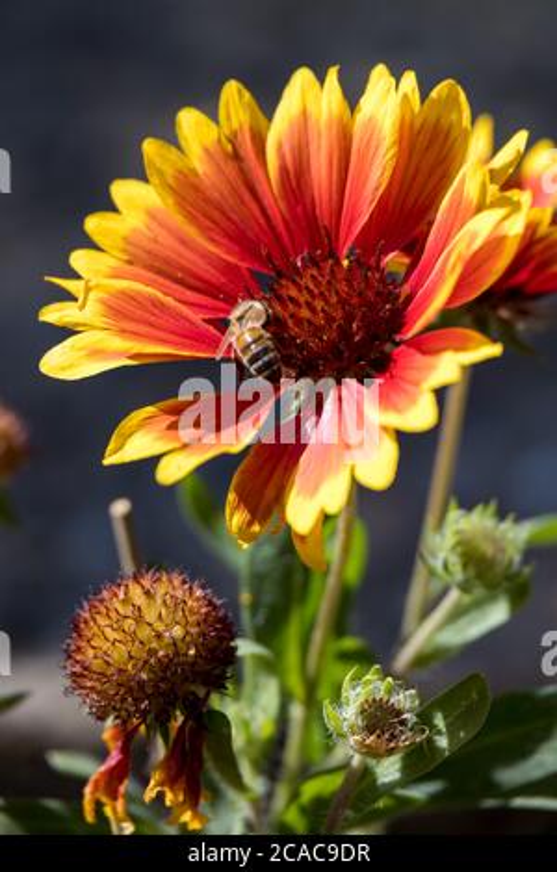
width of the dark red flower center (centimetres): 2.1
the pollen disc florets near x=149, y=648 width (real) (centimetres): 2.5
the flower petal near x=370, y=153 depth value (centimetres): 36.2
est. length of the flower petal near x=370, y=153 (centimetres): 2.9
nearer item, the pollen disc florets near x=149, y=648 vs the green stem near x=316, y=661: pollen disc florets
